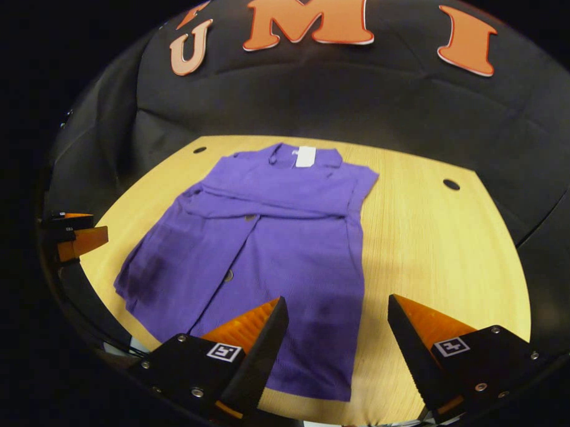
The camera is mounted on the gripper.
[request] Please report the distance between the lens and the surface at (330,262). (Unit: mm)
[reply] It's about 253 millimeters away.
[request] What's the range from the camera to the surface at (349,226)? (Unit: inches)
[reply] Approximately 11.6 inches.
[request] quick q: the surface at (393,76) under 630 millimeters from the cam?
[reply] Yep
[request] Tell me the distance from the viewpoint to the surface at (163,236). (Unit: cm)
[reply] Depth: 31.1 centimeters.
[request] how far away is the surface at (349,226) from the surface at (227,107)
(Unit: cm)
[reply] It's about 61.9 centimeters.
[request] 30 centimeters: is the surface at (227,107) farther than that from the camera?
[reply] Yep
